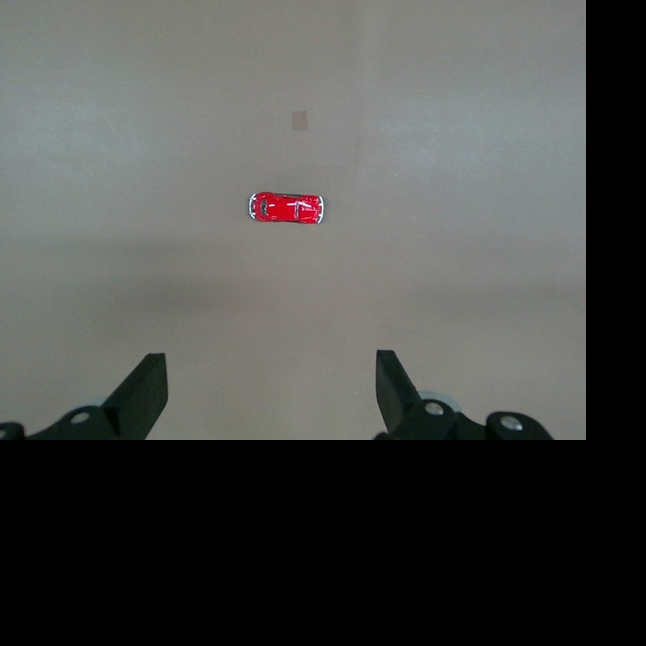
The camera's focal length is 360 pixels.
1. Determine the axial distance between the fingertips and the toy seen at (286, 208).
398 mm
